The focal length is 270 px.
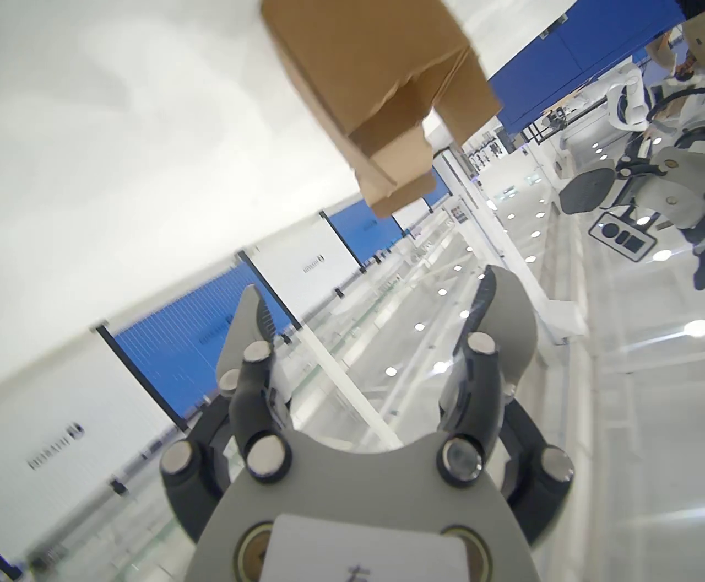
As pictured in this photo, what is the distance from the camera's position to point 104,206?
0.172m

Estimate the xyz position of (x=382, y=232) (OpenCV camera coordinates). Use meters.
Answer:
(0.333, -0.843, 5.147)

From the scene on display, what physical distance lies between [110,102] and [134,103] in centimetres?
1.2

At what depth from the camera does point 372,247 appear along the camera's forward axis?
15.906 feet

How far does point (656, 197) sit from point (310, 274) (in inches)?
148.40

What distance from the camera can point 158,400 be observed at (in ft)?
7.514

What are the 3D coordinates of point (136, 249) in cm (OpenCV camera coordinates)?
(-23.7, -2.7, 25.3)

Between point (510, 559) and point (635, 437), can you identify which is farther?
point (635, 437)

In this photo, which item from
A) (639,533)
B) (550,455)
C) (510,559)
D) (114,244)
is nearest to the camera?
(510,559)

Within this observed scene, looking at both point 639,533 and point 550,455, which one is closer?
point 550,455

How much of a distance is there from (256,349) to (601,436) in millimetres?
5144

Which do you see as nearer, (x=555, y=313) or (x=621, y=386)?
(x=621, y=386)

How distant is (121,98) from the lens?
0.117m

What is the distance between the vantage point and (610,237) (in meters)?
0.314

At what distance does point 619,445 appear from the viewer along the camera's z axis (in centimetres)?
318.7

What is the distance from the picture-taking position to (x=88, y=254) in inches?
7.94

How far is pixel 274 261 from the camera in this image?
354.7 centimetres

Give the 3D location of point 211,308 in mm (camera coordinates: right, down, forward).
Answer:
(-1742, 362, 2878)

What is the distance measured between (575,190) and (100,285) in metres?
0.507

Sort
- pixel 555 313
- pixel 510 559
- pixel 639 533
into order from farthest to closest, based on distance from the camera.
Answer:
pixel 555 313 > pixel 639 533 > pixel 510 559

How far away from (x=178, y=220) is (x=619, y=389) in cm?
531.9

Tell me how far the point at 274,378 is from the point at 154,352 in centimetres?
316.5

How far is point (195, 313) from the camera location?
275.7cm
